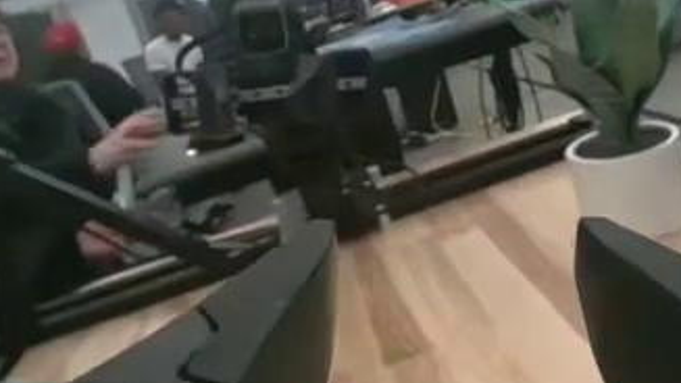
Comparing the surface at (336,113) with the surface at (323,200), the nearer to the camera is the surface at (336,113).
The image puts the surface at (507,146) at a depth of 0.843 meters.
The camera is separated from the surface at (679,238) by 0.526 meters.
